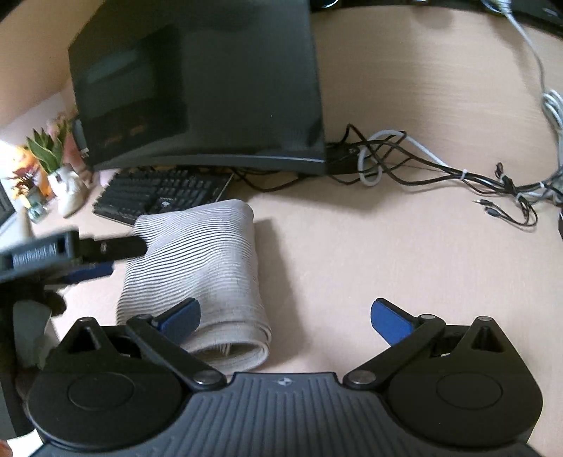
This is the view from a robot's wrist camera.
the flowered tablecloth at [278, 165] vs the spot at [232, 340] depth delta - Can't see any flowered tablecloth.
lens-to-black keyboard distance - 43.0 cm.
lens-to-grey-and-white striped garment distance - 23.2 cm.
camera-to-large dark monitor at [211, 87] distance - 27.6 cm.
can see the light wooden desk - 1.
